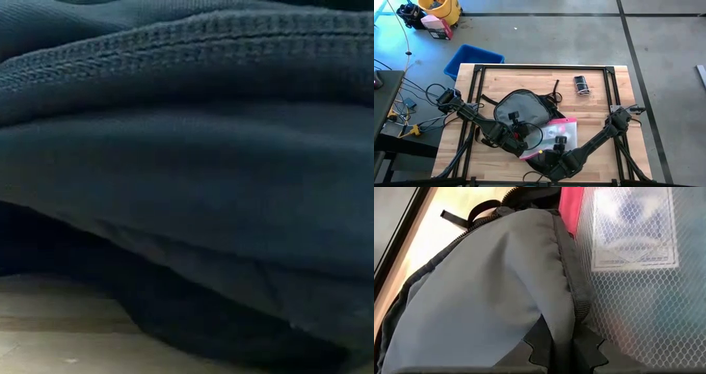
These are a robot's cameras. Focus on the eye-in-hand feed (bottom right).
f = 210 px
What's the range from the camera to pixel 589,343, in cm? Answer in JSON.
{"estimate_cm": 7.1}
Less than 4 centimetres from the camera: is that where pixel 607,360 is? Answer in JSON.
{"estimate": false}
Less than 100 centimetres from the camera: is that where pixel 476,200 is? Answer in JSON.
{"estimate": true}
